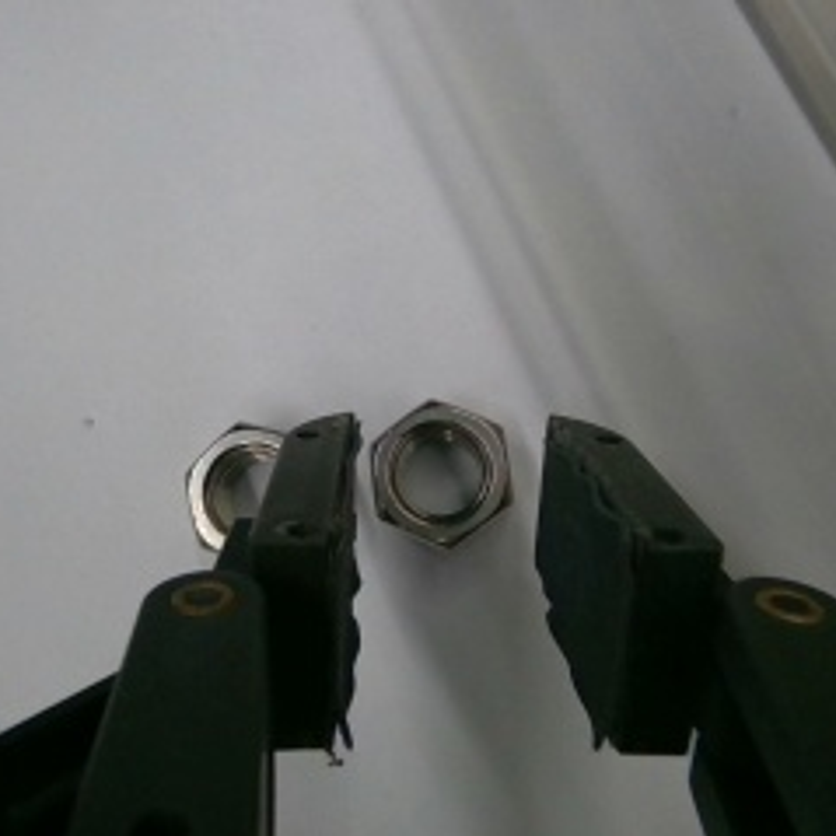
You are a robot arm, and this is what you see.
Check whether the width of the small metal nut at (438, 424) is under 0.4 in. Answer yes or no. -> No
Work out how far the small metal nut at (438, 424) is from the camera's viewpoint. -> It's roughly 4.9 in from the lens.
